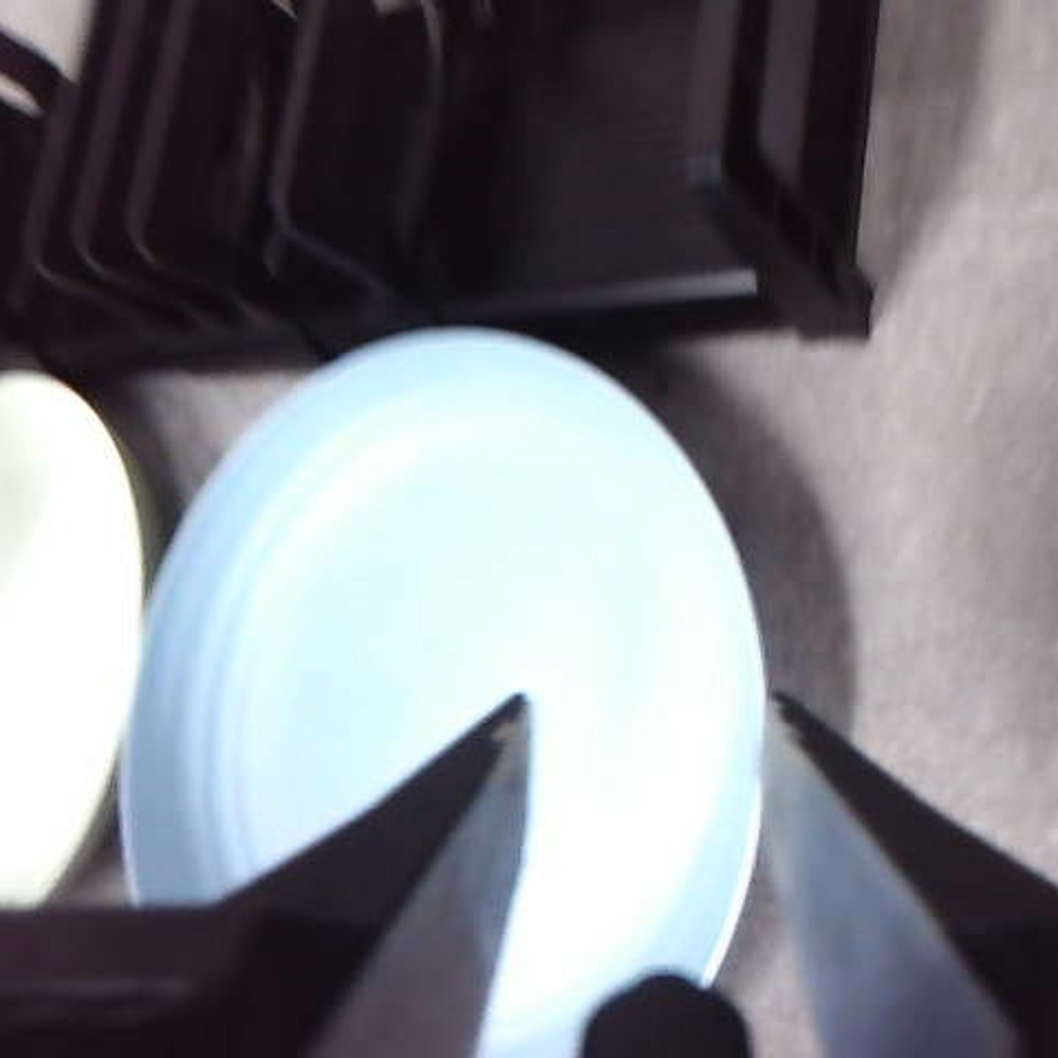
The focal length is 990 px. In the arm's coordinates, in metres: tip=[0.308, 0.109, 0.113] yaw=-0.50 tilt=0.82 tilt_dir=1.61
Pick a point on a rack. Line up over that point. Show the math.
Rack: pixel (435, 175)
Going straight down, the gripper lands at: (886, 798)
Gap right in the picture ≈ -0.105 m
Gap up in the picture ≈ 0.167 m
Picture right, in the arm's axes = (cos(yaw), sin(yaw)) = (cos(-0.50), sin(-0.50)) = (0.878, -0.479)
Picture up, in the arm's axes = (-sin(yaw), cos(yaw)) = (0.479, 0.878)
Move = gap right · picture right + gap up · picture up = -0.105 · (0.878, -0.479) + 0.167 · (0.479, 0.878) = (-0.012, 0.197) m
Target = tip + move = (0.308, 0.109) + (-0.012, 0.197) = (0.296, 0.306) m
Distance to move = √((-0.012)² + 0.197²) = 0.197 m
Lined up before moving (within 0.02 m)? 0.197 ≥ 0.02, so no
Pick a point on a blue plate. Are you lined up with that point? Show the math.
Blue plate: pixel (435, 596)
Going straight down, the gripper lands at: (886, 798)
Gap right in the picture ≈ -0.124 m
Gap up in the picture ≈ 0.055 m
Picture right, in the arm's axes = (cos(yaw), sin(yaw)) = (cos(-0.50), sin(-0.50)) = (0.878, -0.479)
Picture up, in the arm's axes = (-sin(yaw), cos(yaw)) = (0.479, 0.878)
Move = gap right · picture right + gap up · picture up = -0.124 · (0.878, -0.479) + 0.055 · (0.479, 0.878) = (-0.083, 0.108) m
Target = tip + move = (0.308, 0.109) + (-0.083, 0.108) = (0.225, 0.217) m
Distance to move = √((-0.083)² + 0.108²) = 0.136 m
Lined up (within 0.02 m)? 0.136 ≥ 0.02, so no
